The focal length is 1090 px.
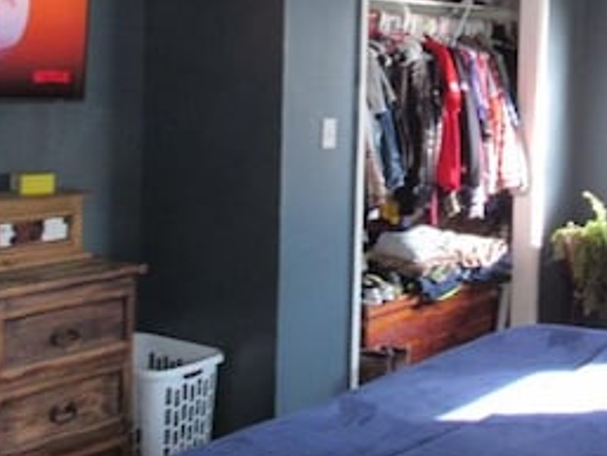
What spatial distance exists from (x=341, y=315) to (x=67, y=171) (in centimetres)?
105

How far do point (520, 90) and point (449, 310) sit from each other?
3.49 ft

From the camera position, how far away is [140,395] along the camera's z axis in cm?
360

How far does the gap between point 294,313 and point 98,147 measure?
880 millimetres

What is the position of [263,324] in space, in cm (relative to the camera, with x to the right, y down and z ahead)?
(-12, 31, 367)

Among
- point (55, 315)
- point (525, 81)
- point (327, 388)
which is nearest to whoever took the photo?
point (55, 315)

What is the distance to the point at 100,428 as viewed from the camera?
3.42 meters

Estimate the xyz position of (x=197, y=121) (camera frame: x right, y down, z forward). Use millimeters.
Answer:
(-357, -366, 3778)

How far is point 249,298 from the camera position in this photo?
3.69m

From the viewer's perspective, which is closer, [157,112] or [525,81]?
[157,112]

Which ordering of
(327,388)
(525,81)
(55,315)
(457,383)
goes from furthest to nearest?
(525,81) > (327,388) > (55,315) > (457,383)

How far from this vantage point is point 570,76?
5041mm

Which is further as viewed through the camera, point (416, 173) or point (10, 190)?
point (416, 173)

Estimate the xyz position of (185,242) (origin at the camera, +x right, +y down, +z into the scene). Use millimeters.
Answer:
(-397, 43, 3857)

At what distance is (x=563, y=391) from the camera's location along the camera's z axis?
255cm

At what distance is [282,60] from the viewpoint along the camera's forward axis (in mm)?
3524

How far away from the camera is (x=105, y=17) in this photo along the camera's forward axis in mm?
3801

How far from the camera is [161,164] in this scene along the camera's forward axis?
390 cm

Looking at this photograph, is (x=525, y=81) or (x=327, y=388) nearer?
(x=327, y=388)

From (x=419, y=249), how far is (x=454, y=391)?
201 centimetres

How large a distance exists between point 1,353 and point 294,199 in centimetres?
101

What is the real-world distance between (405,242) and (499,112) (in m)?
0.73

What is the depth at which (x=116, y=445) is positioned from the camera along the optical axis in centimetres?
346
